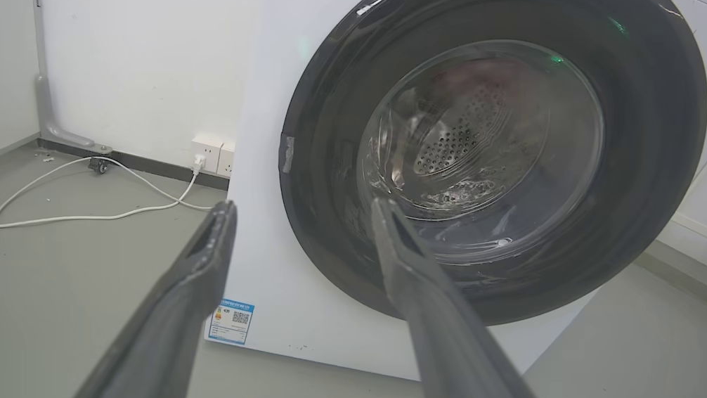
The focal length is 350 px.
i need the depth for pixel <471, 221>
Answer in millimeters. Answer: ~560mm
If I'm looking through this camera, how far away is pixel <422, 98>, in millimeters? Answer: ~453mm
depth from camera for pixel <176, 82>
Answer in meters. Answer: ~0.974m
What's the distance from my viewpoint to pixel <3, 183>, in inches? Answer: ~33.5in
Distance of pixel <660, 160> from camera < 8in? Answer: no
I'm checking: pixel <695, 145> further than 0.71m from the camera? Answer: no
